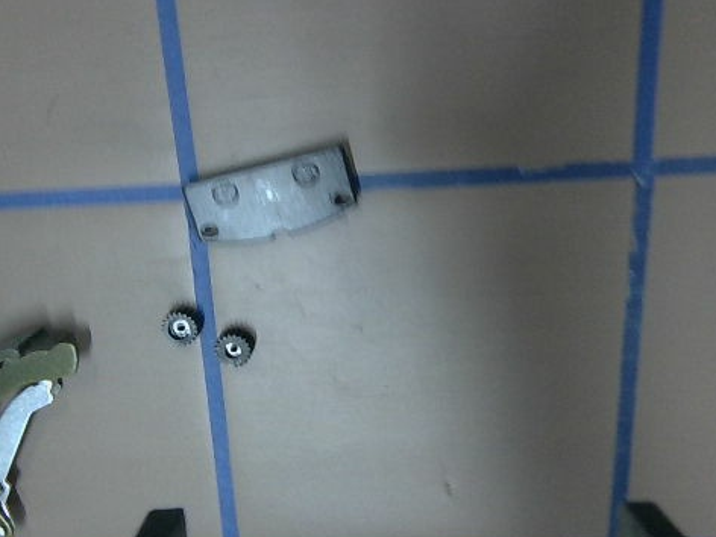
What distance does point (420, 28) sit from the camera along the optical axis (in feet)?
1.16

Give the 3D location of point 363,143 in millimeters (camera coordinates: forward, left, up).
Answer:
(373, -3, 66)

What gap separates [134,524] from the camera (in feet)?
1.48

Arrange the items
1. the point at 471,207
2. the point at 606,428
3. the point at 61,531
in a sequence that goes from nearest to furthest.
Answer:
the point at 471,207, the point at 606,428, the point at 61,531

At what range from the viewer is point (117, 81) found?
0.37 meters

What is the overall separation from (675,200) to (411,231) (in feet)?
0.46

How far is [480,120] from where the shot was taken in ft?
1.20

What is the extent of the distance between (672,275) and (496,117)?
0.13 metres

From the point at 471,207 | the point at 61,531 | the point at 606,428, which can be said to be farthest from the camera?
the point at 61,531

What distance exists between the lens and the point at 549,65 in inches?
14.07

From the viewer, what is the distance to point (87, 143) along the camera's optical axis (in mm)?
379

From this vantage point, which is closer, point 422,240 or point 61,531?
point 422,240

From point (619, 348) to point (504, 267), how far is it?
0.269 feet

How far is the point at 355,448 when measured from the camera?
1.404ft

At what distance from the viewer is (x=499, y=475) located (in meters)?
0.43

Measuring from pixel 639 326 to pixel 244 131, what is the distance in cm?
24.3

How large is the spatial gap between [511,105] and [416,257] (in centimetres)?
9.4

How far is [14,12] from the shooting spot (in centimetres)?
36.0

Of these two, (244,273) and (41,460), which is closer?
(244,273)

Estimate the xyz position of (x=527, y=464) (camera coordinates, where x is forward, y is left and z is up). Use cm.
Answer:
(42.6, -10.2, -11.8)

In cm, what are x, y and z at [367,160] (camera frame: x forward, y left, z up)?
(37.5, -0.5, 5.8)

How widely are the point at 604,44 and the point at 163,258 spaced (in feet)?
0.85
